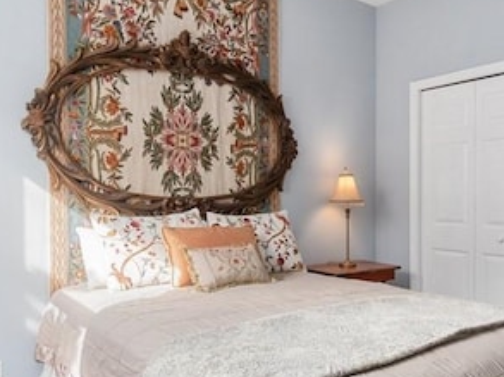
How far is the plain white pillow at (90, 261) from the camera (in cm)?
239.5
